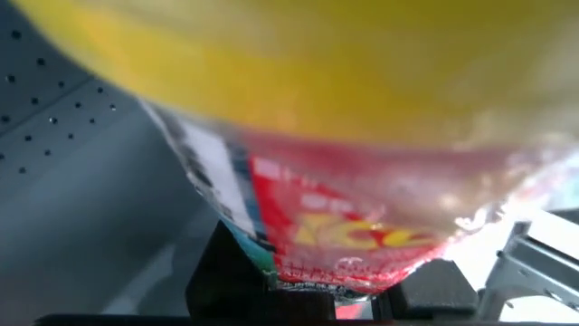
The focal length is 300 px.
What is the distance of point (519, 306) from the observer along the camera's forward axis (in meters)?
0.383

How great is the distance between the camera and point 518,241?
426mm

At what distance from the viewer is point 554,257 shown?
40.8 centimetres

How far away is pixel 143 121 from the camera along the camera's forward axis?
32.6 cm
